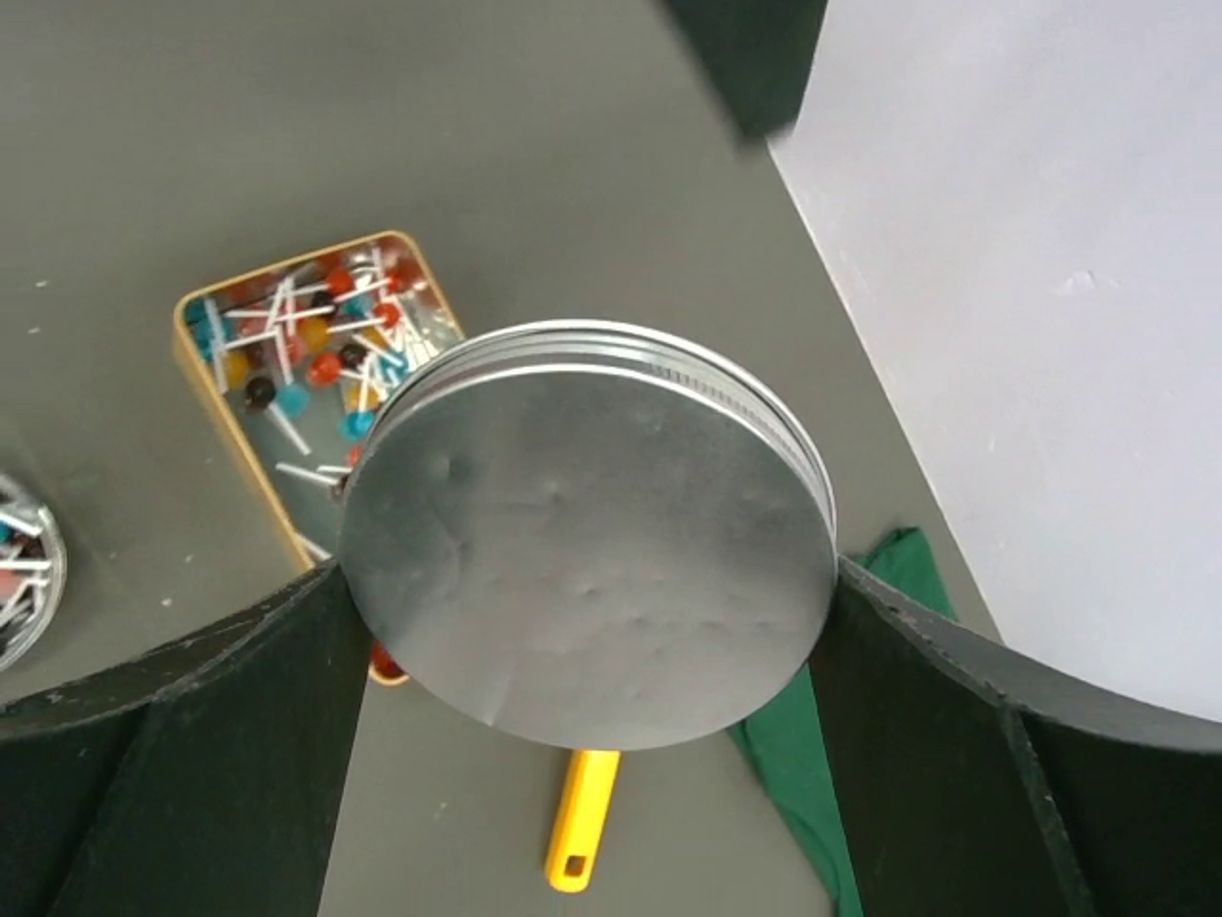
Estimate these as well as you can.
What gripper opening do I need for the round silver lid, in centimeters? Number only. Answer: 7.5
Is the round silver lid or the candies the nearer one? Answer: round silver lid
